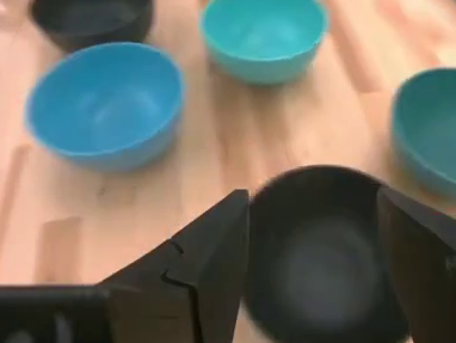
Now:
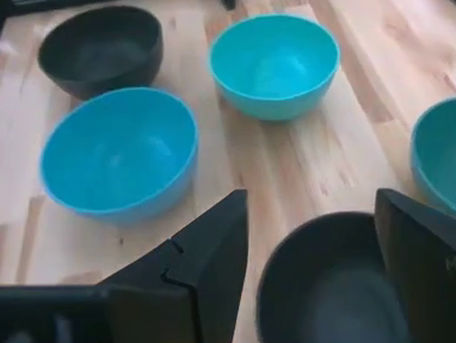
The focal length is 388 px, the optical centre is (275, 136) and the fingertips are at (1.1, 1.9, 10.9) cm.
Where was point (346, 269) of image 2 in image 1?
[323, 223]
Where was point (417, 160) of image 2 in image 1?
[396, 125]
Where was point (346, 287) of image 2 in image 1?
[322, 240]
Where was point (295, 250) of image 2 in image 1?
[274, 199]
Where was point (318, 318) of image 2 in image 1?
[292, 267]
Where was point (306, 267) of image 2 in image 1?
[283, 215]
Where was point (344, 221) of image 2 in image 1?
[323, 174]
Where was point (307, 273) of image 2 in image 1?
[284, 221]
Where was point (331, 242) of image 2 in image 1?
[309, 195]
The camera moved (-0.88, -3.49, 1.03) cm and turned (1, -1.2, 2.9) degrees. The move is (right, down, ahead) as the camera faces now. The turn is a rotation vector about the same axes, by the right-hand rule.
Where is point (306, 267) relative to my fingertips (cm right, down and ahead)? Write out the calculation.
Match in image 1: (283, 215)
Lens distortion: small
Without the rotation = (283, 215) rotated by (-1, 1.2, -2.9) degrees = (295, 221)
Parallax in y = 221 - 267 = -46 px
Pixels from centre = 221 - 136 = 85 px
Depth = (focal length * move down - pixels from centre * move ahead) / parallax = (388 * (-3.49) - 85 * 1.03) / (-46) = (-1354.12 - 87.55) / (-46) = -1441.67 / (-46) = 31.3 cm
Right of the camera = (x - centre x) * depth / focal length = (306 - 275) * 31.3 / 388 = 2.5 cm
Down from the camera = (y - centre y) * depth / focal length = (267 - 136) * 31.3 / 388 = 10.6 cm
Offset = (right, down, depth) - fingertips = (2.5, 10.6, 31.3) - (1.1, 1.9, 10.9) = (1.4, 8.7, 20.4) cm
Would the fingertips close on that exact spot? no
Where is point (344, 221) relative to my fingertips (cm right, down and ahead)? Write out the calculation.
Match in image 1: (323, 174)
Lens distortion: small
Without the rotation = (323, 174) rotated by (-1, 1.2, -2.9) degrees = (333, 178)
Parallax in y = 178 - 221 = -43 px
Pixels from centre = 178 - 136 = 42 px
Depth = (focal length * move down - pixels from centre * move ahead) / parallax = (388 * (-3.49) - 42 * 1.03) / (-43) = (-1354.12 - 43.26) / (-43) = -1397.38 / (-43) = 32.5 cm
Right of the camera = (x - centre x) * depth / focal length = (344 - 275) * 32.5 / 388 = 5.8 cm
Down from the camera = (y - centre y) * depth / focal length = (221 - 136) * 32.5 / 388 = 7.1 cm
Offset = (right, down, depth) - fingertips = (5.8, 7.1, 32.5) - (1.1, 1.9, 10.9) = (4.7, 5.2, 21.6) cm
Would the fingertips close on that exact spot? no
